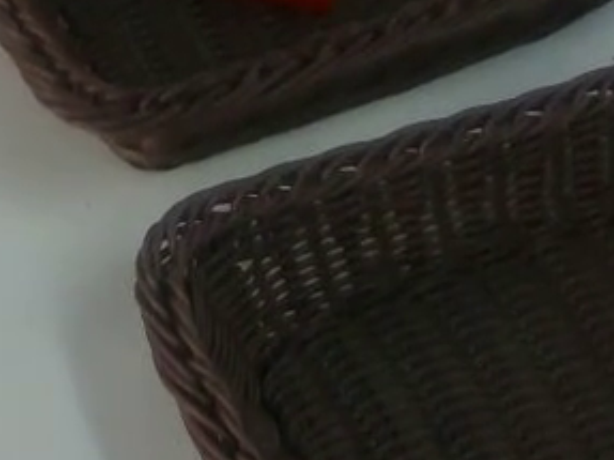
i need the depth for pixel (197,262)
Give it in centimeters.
Around 40.9 centimeters.

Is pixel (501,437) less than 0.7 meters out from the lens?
Yes.

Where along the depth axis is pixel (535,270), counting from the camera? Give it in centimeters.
Around 47.5 centimeters.

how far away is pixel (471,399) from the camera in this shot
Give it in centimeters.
Around 44.3 centimeters.

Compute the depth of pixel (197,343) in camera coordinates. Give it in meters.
Around 0.386 meters.

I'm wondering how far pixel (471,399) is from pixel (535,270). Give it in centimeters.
Around 5.9 centimeters.

